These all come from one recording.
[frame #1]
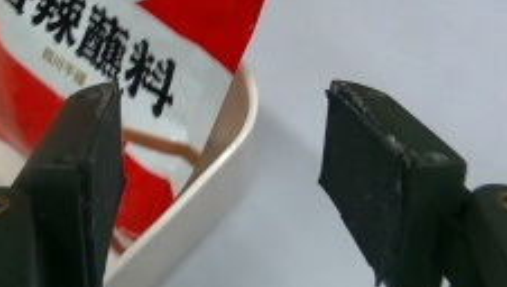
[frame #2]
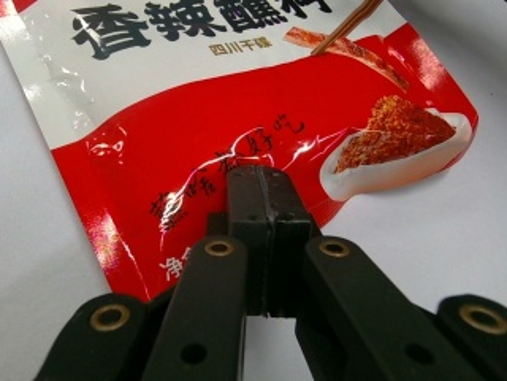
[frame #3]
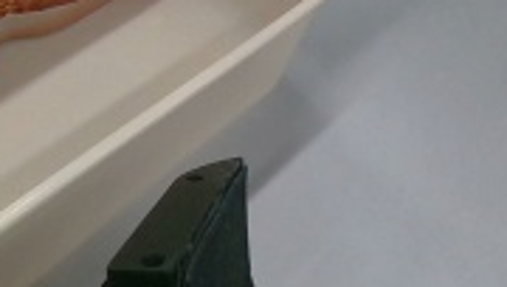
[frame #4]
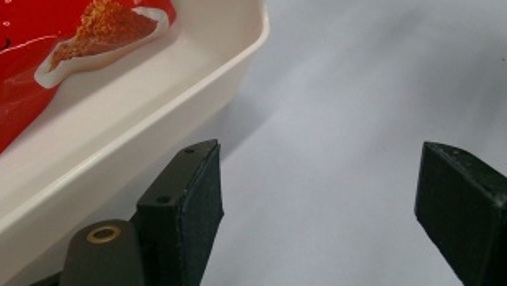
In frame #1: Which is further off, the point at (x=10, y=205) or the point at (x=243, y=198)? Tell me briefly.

The point at (x=243, y=198) is deeper.

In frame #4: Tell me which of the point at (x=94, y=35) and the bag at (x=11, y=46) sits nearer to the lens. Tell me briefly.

The bag at (x=11, y=46) is closer to the camera.

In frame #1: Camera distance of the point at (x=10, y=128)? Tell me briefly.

Estimated at 24.5 centimetres.

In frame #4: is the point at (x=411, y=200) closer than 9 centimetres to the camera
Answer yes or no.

No

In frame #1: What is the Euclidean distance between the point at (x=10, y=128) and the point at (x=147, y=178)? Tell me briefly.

I'd say 10.0 centimetres.

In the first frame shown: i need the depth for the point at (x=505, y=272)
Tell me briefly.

Roughly 6.5 centimetres from the viewpoint.

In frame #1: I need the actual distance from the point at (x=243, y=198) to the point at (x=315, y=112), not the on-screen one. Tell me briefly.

I'd say 5.9 centimetres.

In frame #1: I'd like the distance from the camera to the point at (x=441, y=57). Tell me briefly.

Somewhere near 26.4 centimetres.

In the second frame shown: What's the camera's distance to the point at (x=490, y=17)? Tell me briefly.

About 24.5 centimetres.

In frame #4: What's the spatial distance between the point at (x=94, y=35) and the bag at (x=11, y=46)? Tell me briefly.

My estimate is 3.6 centimetres.

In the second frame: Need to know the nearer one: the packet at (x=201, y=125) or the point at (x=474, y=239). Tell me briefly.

It's the packet at (x=201, y=125).

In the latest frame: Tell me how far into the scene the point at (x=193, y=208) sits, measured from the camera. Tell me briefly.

I'd say 8.2 centimetres.

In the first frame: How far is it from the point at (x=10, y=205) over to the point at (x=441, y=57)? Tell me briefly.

It's about 24.3 centimetres.

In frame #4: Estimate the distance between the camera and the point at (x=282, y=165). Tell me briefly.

About 19.0 centimetres from the camera.

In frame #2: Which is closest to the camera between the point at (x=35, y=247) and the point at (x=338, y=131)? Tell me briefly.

The point at (x=35, y=247) is nearer the lens.

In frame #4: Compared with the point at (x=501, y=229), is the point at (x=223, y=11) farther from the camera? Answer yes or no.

Yes

